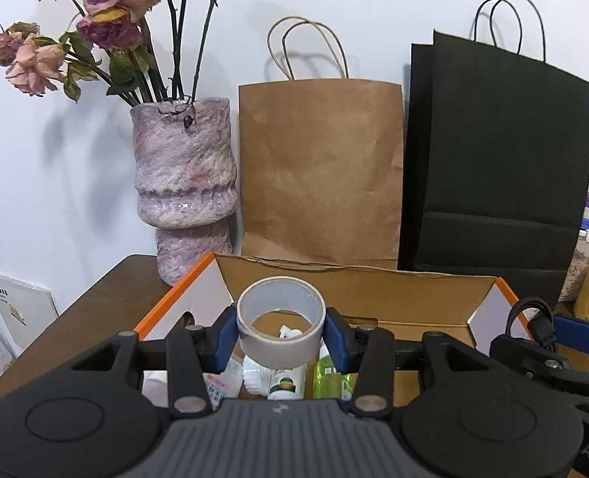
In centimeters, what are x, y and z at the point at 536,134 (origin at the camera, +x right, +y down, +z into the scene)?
(28.6, -12.1, 26.5)

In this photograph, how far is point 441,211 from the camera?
0.316 metres

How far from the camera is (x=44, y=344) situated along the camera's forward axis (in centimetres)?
26.1

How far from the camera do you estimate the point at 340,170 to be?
358 mm

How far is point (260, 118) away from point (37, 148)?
1.669ft

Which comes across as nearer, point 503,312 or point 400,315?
point 503,312

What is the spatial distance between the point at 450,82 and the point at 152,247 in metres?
0.521

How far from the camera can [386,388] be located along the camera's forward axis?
66mm

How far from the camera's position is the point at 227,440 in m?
0.048

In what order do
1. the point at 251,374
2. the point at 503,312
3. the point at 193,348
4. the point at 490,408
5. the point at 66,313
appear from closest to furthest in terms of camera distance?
the point at 490,408
the point at 193,348
the point at 251,374
the point at 503,312
the point at 66,313

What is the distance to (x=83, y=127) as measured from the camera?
1.445ft

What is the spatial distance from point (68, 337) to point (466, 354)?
387 millimetres

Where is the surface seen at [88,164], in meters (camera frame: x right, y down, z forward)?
(-0.379, -0.139, 0.468)

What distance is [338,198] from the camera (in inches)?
14.45

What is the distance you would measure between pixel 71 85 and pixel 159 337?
29.8 centimetres

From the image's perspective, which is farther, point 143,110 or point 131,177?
point 131,177

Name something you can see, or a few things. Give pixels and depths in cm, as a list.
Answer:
- small bottles (327,378): 22.9 cm
- open cardboard box (349,288): 33.3 cm

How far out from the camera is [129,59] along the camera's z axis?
25.4cm
